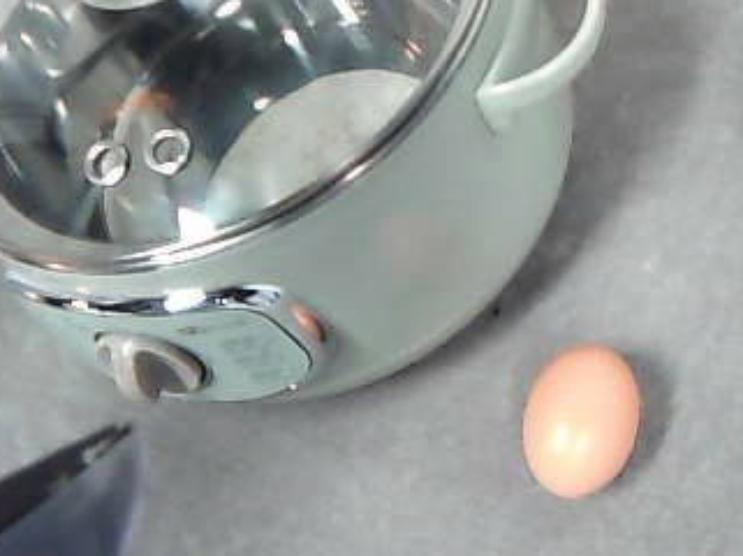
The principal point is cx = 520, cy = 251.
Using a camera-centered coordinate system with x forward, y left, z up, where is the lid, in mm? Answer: [465, 171, 68]
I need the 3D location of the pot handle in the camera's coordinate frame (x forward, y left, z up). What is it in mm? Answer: [358, 8, 53]
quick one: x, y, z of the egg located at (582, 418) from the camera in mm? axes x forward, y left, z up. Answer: [380, -22, -61]
